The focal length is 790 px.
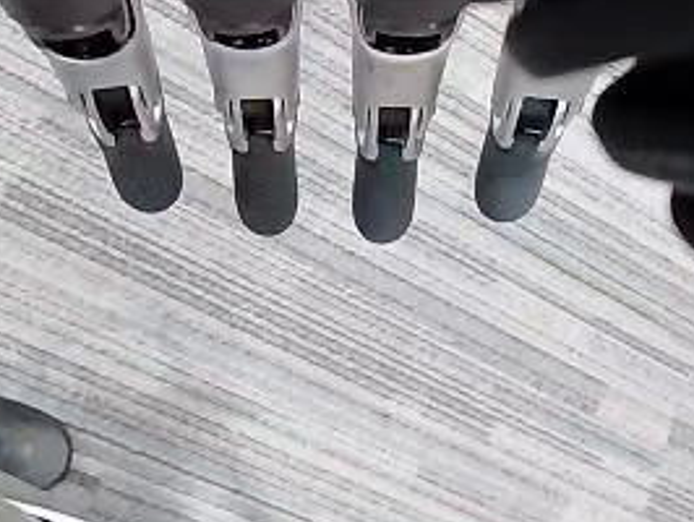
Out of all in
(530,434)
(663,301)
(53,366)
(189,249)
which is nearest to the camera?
(53,366)

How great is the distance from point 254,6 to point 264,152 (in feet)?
0.144

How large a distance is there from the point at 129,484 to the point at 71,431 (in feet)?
0.177

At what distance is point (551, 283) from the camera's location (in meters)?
0.699

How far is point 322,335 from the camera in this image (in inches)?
24.44

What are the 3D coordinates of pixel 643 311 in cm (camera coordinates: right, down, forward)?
(26.9, 4.7, 72.5)

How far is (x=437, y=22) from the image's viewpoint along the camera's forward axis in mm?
127

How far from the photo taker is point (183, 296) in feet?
1.936

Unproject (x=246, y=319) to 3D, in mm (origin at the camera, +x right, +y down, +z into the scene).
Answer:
(-75, 45, 603)

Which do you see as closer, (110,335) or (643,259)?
(110,335)

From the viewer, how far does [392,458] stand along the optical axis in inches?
24.50

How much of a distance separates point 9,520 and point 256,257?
463 mm

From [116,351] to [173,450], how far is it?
0.268ft

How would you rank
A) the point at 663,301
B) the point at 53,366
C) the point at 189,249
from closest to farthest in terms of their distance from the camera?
1. the point at 53,366
2. the point at 189,249
3. the point at 663,301

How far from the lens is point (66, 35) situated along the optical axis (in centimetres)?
11.9

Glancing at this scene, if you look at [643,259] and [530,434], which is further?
[643,259]

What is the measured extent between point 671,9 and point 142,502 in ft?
1.803

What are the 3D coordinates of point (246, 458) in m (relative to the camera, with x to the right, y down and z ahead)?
(-0.075, 0.147, 0.583)

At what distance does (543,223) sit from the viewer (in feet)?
2.316

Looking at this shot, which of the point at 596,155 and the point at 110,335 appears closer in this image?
the point at 110,335

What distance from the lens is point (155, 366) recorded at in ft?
1.880

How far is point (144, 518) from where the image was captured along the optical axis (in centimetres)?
55.0

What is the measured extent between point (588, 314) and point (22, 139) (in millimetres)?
472
